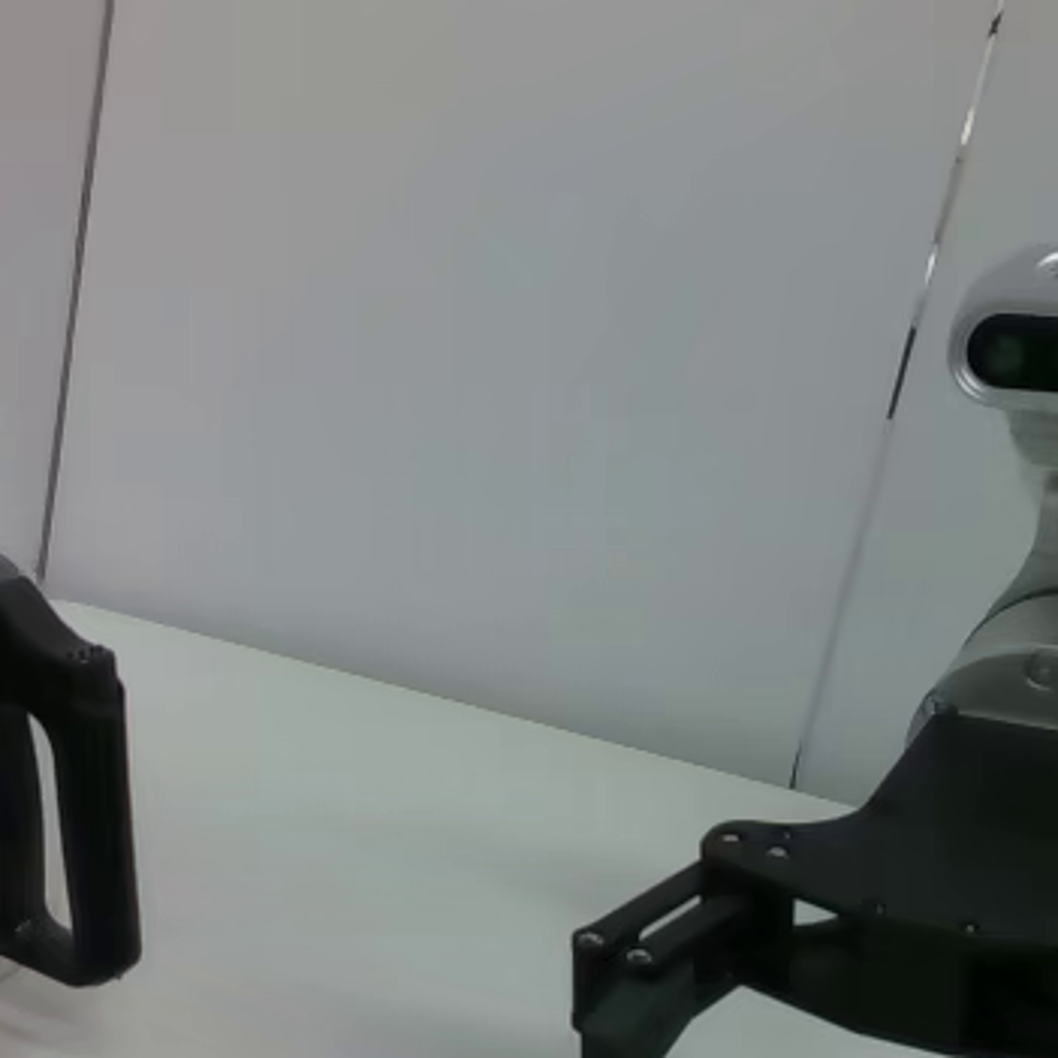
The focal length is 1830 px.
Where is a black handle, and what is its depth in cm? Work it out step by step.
Pixel: (28, 670)
Edges: (12, 567), (85, 983)
Size in the image = sqrt((85 - 12)^2 + (983 - 567)^2) = 422 px
Actual size ≈ 11.2 cm
Distance from the camera = focal length * actual size / size in the image = 1830 * 11.2 / 422 = 48.6 cm
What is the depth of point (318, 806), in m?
0.713
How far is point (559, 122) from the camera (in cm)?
81.3
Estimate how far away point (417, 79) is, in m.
0.819
